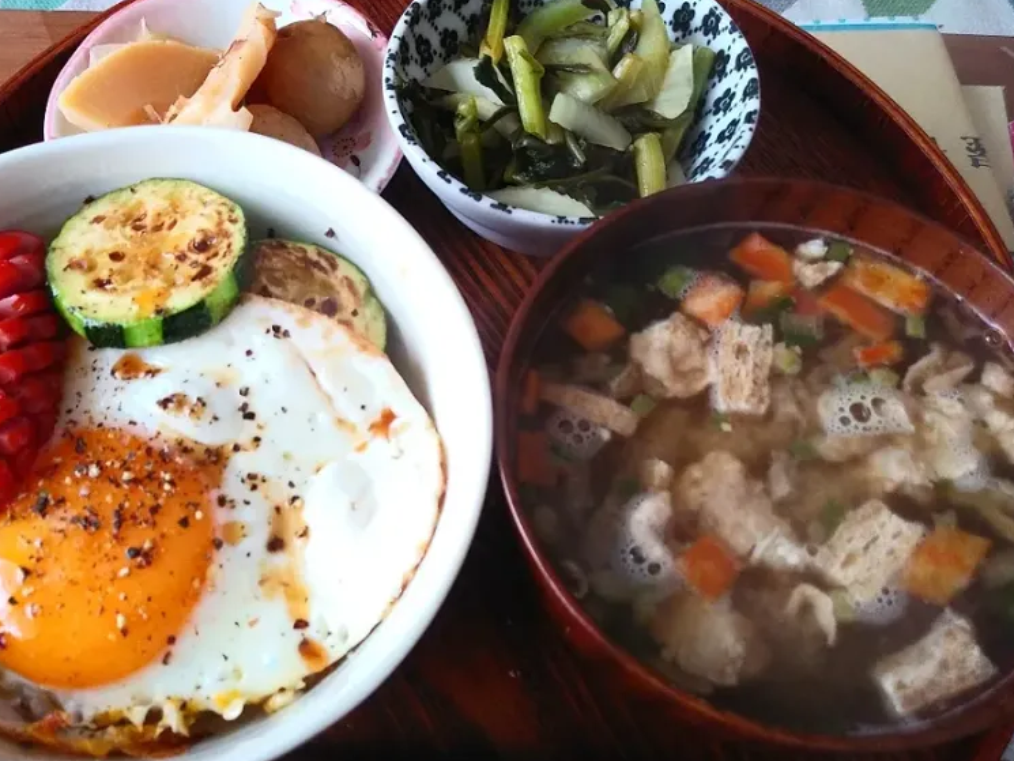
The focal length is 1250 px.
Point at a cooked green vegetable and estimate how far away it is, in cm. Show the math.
Pixel: (564, 102)
Edge pixels: (411, 119), (705, 86)
Span in pixels = sqrt((705 - 411)^2 + (119 - 86)^2) = 296 px
Physical span ≈ 7.7 cm
Distance from the camera = focal length * physical span / span in pixels = 1250 * 7.7 / 296 = 32.5 cm
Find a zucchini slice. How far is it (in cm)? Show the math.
Pixel: (149, 263)
Edge pixels: (53, 297), (245, 230)
Span in pixels = sqrt((245 - 53)^2 + (297 - 230)^2) = 203 px
Physical span ≈ 4.4 cm
Distance from the camera = focal length * physical span / span in pixels = 1250 * 4.4 / 203 = 27.1 cm
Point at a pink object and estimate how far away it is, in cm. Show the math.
Pixel: (217, 30)
Edge pixels: (110, 14), (383, 95)
Span in pixels = sqrt((383 - 110)^2 + (95 - 14)^2) = 285 px
Physical span ≈ 7.9 cm
Distance from the camera = focal length * physical span / span in pixels = 1250 * 7.9 / 285 = 34.6 cm
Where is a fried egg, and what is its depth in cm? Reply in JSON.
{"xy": [180, 538], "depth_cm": 26.1}
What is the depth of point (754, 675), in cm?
25.1
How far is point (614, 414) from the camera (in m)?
0.274
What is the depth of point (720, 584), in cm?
26.0
